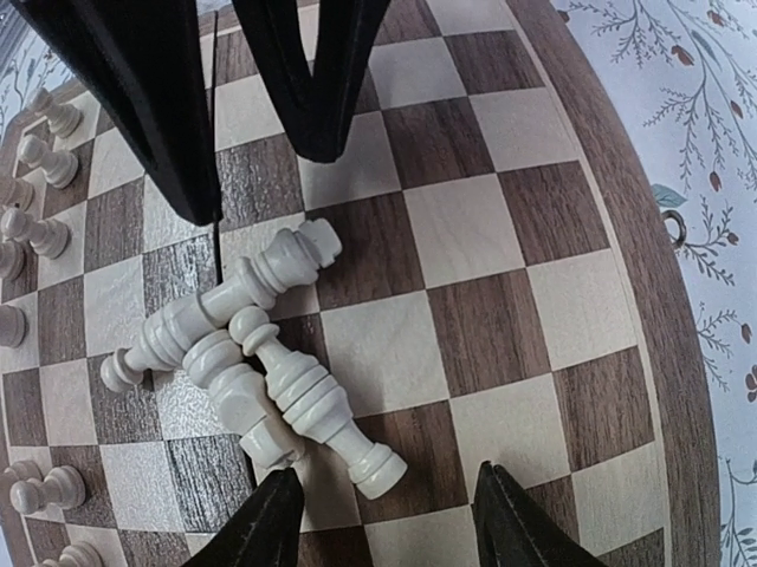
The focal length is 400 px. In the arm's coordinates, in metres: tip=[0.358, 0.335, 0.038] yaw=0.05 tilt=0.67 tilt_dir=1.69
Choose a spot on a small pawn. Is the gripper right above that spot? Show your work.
Small pawn: at (59, 165)
Going straight down, the gripper lands at: (386, 487)
Gap right in the picture ≈ -0.129 m
Gap up in the picture ≈ 0.106 m
Picture right, in the arm's axes = (cos(yaw), sin(yaw)) = (cos(0.05), sin(0.05)) = (0.999, 0.050)
Picture up, in the arm's axes = (-sin(yaw), cos(yaw)) = (-0.050, 0.999)
Move = gap right × picture right + gap up × picture up = -0.129 × (0.999, 0.050) + 0.106 × (-0.050, 0.999) = (-0.134, 0.099) m
New position = tip + move = (0.358, 0.335) + (-0.134, 0.099) = (0.224, 0.434) m
Length of the move = √((-0.134)² + 0.099²) = 0.167 m
Lined up (within 0.02 m)? 0.167 ≥ 0.02, so no
